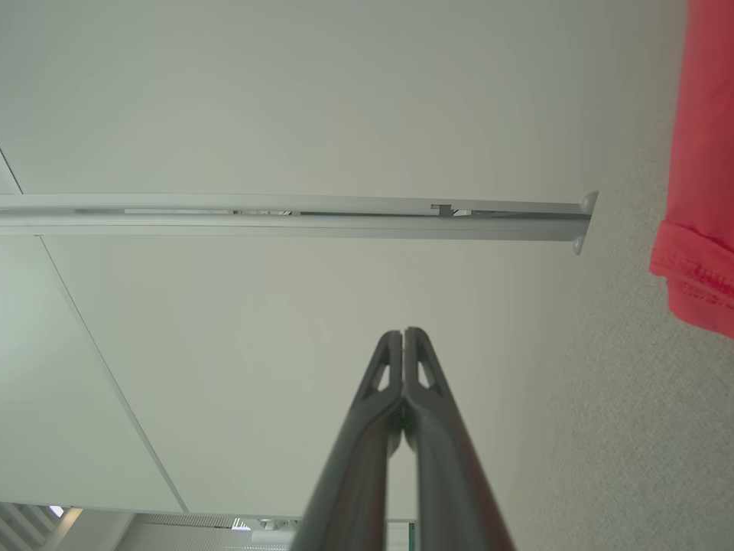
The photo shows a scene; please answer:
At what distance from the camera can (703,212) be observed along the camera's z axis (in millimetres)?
124

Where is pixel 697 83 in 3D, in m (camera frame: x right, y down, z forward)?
(0.105, -0.061, 0.112)

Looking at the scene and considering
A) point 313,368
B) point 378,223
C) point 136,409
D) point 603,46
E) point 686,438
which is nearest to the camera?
point 686,438

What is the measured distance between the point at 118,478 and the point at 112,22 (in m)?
1.276

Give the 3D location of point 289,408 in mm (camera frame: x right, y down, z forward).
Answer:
(-197, 338, 957)

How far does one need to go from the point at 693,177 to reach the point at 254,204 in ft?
2.218

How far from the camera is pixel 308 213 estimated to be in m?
0.718

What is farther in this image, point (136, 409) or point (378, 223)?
point (136, 409)

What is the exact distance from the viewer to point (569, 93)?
0.545 m

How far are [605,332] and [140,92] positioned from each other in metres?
0.742

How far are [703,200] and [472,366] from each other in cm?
72.8

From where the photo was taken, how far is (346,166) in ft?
2.144

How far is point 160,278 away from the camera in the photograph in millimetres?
822

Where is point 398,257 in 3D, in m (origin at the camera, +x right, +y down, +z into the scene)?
(0.060, -0.034, 0.712)

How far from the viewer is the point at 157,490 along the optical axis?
122.7 centimetres

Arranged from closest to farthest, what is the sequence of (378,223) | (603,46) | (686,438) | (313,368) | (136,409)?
(686,438)
(603,46)
(378,223)
(313,368)
(136,409)

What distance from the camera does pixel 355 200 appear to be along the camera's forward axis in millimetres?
681

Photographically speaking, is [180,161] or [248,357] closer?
[180,161]

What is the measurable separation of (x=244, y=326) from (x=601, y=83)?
0.788 meters

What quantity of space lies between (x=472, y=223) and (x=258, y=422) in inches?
29.83

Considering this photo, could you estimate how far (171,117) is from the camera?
66.0 cm

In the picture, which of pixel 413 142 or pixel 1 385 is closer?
pixel 413 142

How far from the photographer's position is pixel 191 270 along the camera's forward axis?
0.800 meters
